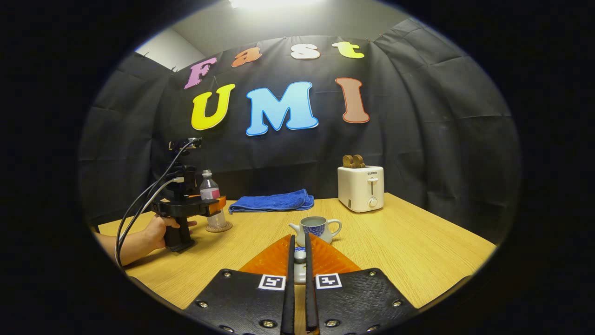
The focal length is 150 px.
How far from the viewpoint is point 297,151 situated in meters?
0.677

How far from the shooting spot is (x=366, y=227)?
0.343 metres

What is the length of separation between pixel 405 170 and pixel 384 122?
0.307 meters

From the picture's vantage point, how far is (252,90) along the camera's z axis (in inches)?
26.84

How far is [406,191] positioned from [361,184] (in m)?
0.433

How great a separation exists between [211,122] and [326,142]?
2.012ft

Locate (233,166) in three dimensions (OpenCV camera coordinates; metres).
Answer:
(-0.324, -0.025, 0.695)

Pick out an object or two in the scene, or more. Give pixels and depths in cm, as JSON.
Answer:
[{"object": "uncovered teapot", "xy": [316, 229], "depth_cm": 27.4}, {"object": "lid", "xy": [300, 265], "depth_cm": 8.8}]

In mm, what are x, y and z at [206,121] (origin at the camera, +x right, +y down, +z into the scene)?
(-504, -308, 663)

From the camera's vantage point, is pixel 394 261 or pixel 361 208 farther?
pixel 361 208

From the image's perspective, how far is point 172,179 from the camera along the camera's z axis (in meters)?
0.228

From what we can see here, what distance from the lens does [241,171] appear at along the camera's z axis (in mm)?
697

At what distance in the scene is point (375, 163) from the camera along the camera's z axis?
66.6 centimetres

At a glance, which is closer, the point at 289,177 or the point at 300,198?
the point at 300,198

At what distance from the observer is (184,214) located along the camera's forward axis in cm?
21.4

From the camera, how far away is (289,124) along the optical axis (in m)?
0.670

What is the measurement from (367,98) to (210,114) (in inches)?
34.10

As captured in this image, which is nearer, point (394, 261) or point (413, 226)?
point (394, 261)
